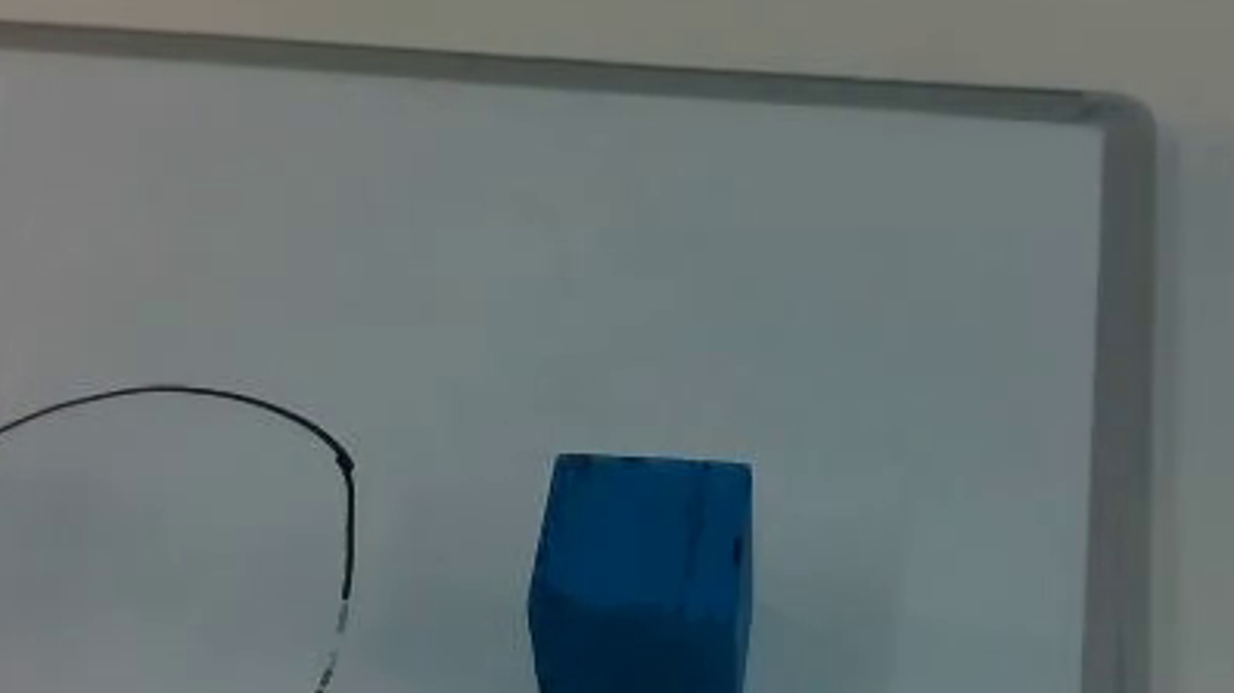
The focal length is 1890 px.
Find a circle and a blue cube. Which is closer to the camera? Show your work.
Circle: at (76, 613), depth ≈ 50.0 cm
Blue cube: at (648, 595), depth ≈ 42.9 cm
Compare the depths: 42.9 < 50.0
Answer: blue cube
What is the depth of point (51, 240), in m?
0.604
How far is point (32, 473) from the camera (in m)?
0.535
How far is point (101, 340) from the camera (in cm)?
57.1
